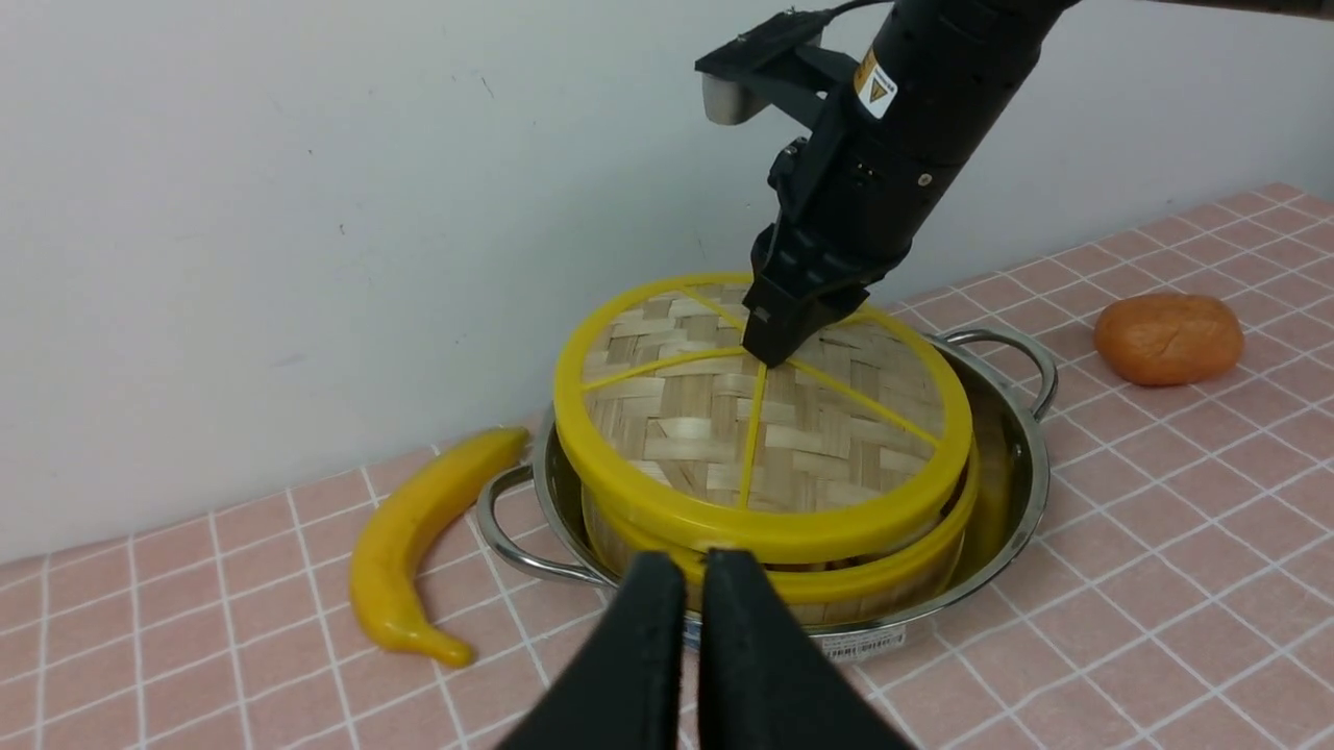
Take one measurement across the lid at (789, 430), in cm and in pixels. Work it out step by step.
Physical span ≈ 20.8 cm
Endpoints: (556, 368), (959, 475)
Apparent span = √((959 − 556)² + (475 − 368)²) = 417 px
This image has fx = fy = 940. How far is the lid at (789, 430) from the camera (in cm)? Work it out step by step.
Distance from the camera = focal length × physical span / apparent span = 940 × 20.8 / 417 = 46.9 cm
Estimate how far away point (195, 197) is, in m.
0.49
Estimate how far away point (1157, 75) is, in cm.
71.3
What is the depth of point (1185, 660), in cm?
46.2
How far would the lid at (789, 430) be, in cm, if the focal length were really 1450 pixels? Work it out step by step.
Distance from the camera = focal length × physical span / apparent span = 1450 × 20.8 / 417 = 72.3 cm
